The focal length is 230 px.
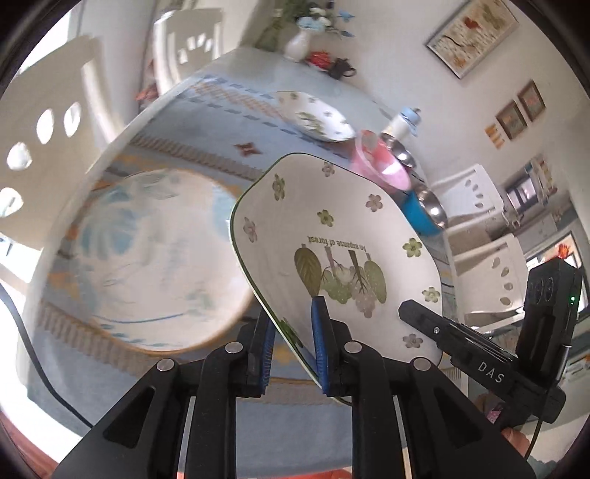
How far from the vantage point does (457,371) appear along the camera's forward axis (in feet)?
1.093

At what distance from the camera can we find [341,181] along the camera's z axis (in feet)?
0.656

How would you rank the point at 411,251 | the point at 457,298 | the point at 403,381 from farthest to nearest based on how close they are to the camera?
the point at 457,298 > the point at 411,251 > the point at 403,381

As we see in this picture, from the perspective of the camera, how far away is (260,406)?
0.186 meters

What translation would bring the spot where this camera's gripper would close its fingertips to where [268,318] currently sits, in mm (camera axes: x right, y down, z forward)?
(-11, -2, -33)

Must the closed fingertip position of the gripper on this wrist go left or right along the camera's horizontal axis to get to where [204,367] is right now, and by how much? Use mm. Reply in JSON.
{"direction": "left", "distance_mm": 29}

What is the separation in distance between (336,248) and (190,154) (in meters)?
0.254

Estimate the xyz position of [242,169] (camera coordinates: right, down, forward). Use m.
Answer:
(-0.074, -0.113, 0.316)

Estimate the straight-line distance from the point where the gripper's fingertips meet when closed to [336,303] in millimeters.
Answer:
37

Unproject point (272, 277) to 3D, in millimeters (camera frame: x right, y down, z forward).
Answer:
(-11, 17, 123)

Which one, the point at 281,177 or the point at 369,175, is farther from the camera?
the point at 369,175

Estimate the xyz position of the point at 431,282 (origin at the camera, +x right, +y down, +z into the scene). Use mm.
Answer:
(131, 35, 182)

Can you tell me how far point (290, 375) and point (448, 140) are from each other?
1.449 metres

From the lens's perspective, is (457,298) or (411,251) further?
(457,298)

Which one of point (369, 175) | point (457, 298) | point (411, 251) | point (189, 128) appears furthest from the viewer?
point (457, 298)

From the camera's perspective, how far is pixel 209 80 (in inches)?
15.87

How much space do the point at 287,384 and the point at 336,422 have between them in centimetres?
8.4

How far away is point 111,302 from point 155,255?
69 millimetres

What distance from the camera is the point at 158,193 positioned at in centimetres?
22.5

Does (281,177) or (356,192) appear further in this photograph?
(356,192)

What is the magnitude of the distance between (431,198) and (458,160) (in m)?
1.097

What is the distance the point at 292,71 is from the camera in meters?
0.642

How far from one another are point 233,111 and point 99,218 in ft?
1.057

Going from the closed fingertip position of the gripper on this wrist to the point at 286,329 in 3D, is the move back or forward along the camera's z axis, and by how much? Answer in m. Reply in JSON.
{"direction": "back", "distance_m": 0.027}

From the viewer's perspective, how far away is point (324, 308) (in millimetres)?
107

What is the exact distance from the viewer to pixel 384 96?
0.891 metres

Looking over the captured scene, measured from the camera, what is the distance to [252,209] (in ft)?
0.426
